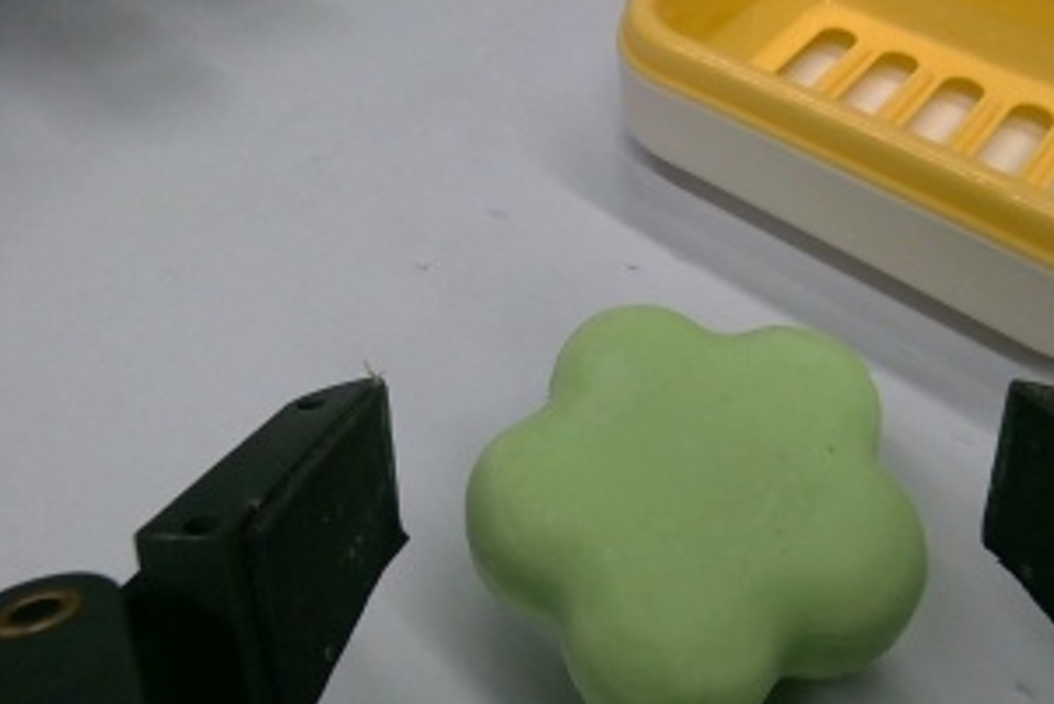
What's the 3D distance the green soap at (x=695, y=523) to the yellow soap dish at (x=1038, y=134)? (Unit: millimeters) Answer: 140 millimeters
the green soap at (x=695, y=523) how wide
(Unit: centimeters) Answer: 5.8 centimeters
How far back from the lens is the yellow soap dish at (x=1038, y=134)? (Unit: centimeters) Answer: 17.7 centimeters
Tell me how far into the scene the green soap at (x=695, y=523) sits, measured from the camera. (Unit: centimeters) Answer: 9.9 centimeters
